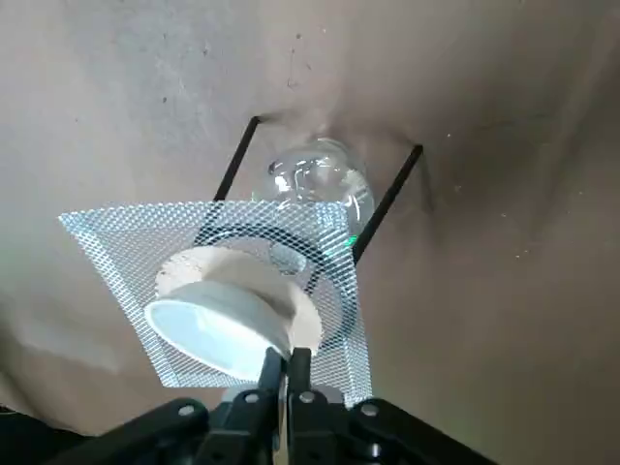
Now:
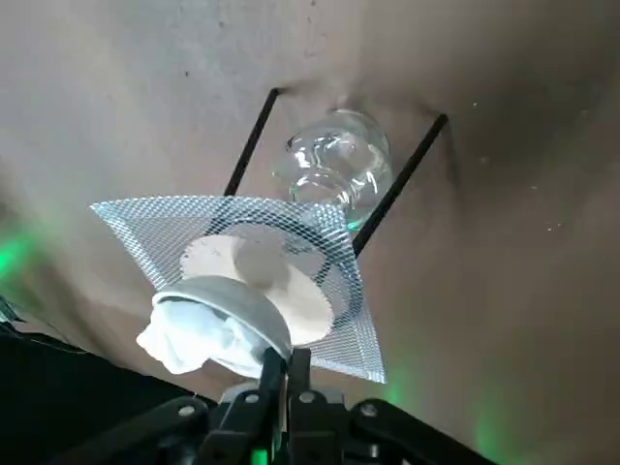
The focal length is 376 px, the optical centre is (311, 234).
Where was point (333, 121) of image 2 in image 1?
[314, 147]
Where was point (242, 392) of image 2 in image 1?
on the gripper
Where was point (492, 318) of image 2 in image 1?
[468, 352]
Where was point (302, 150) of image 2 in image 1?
[283, 175]
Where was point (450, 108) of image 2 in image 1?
[426, 138]
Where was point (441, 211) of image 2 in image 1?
[417, 241]
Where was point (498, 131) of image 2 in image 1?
[471, 160]
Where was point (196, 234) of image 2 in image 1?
[177, 248]
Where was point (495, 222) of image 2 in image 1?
[469, 251]
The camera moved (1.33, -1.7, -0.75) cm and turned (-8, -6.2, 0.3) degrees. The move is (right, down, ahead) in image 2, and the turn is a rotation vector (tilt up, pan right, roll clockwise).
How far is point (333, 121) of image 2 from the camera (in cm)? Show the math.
In image 1: (314, 147)
Lens distortion: small
With the camera's turn undone = (314, 147) rotated by (8, 6.2, -0.3) degrees = (355, 88)
Disparity in y = 88 - 121 = -33 px
Pixels from centre = 88 - 234 = -146 px
Depth = (focal length * move down - pixels from centre * move ahead) / disparity = (376 * (-1.7) - (-146) * (-0.75)) / (-33) = (-639.2 - 109.5) / (-33) = -748.7 / (-33) = 22.7 cm
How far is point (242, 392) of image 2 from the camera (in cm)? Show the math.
In image 1: it moves with the camera, so can't triangulate
Depth ≈ 10.9 cm
